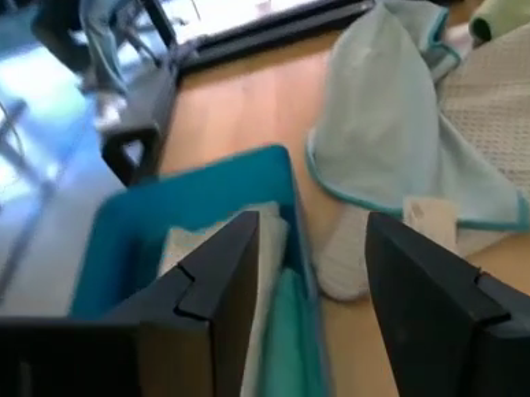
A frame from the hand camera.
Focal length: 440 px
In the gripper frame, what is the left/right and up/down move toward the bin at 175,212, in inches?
To center the bin at 175,212 on the tool axis, the gripper moves 4.2 in to the left and 5.7 in down.
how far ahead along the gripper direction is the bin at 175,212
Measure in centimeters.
Counting only the direction the gripper points, the bin at 175,212 is ahead of the jaw tips by 28.8 cm.
